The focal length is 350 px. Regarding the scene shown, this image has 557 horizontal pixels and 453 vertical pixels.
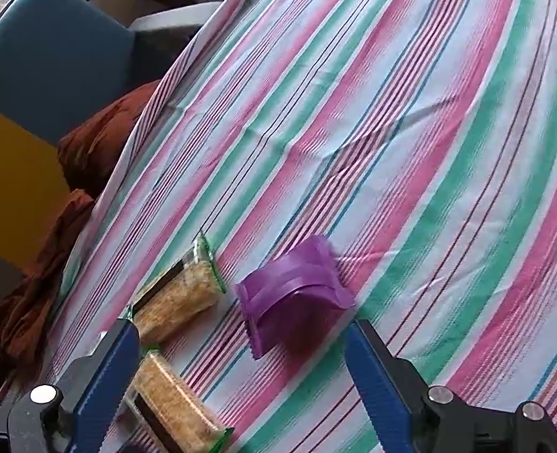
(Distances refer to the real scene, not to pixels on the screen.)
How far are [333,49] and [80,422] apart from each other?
0.313 m

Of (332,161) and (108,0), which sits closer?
(332,161)

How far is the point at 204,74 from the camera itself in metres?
0.394

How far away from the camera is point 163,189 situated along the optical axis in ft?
1.127

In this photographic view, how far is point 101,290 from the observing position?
1.128 ft

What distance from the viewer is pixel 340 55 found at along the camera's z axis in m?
0.272

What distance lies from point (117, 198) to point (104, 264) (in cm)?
8.7

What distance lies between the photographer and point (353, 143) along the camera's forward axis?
0.228 meters

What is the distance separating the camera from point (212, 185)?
0.992 ft

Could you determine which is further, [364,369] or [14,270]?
[14,270]

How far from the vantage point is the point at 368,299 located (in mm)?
183

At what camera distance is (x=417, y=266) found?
17.4 cm

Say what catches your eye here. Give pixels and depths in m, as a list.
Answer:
- small purple crinkly packet [292,303]: 0.178 m
- stripy bed sheet [448,115]: 0.194 m

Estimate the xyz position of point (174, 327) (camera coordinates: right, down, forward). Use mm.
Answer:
(-78, 77, 248)

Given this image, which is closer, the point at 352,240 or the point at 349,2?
the point at 352,240

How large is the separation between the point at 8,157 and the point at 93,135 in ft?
1.310

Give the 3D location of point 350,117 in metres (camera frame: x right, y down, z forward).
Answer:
(0.053, -0.078, 0.241)

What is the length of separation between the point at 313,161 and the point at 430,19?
0.159m
